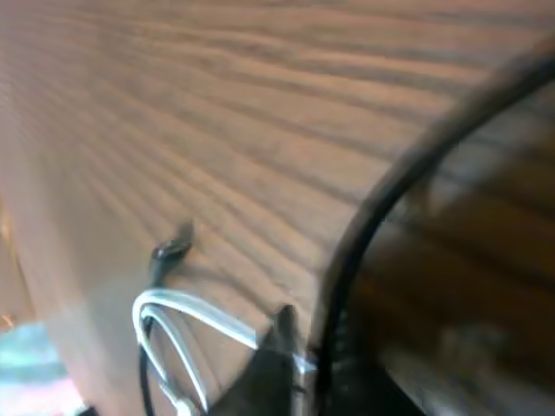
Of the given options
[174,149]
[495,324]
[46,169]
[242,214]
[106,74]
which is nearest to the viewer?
[495,324]

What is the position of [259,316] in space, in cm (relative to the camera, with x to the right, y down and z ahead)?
(-0.6, 3.6, 12.6)

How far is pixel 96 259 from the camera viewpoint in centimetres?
27.7

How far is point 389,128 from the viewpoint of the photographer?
0.071 meters

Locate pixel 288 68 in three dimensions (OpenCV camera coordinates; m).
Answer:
(0.003, -0.032, 0.086)

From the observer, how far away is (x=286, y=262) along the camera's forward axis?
4.22 inches

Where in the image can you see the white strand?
[192, 311]

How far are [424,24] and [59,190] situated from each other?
31.1cm

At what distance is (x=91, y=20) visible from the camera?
0.164m

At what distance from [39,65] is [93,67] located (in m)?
0.095

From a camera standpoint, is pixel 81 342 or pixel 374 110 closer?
pixel 374 110

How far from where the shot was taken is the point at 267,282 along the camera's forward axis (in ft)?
0.384

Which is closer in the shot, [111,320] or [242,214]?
[242,214]

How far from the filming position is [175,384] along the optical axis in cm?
22.1

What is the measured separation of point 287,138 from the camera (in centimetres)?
9.3

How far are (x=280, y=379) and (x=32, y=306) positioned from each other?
0.912 meters

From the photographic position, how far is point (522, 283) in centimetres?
6.0

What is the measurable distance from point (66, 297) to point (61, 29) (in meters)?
0.331
